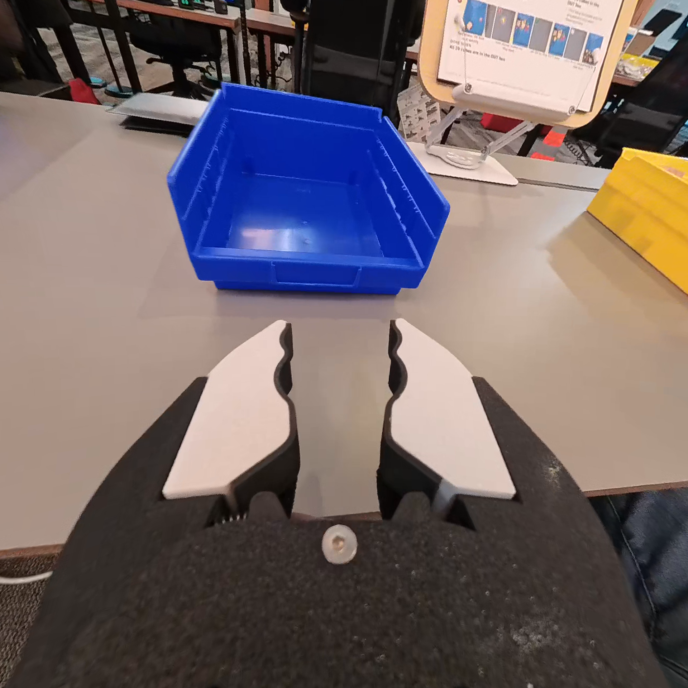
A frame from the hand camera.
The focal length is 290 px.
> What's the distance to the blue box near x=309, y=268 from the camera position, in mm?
251mm
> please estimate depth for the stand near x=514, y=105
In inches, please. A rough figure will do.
18in
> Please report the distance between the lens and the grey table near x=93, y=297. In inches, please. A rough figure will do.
10in
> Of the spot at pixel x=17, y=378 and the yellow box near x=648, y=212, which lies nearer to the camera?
the spot at pixel x=17, y=378
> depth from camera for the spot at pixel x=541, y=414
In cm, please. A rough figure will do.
25cm
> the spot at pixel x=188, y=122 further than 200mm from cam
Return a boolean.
true
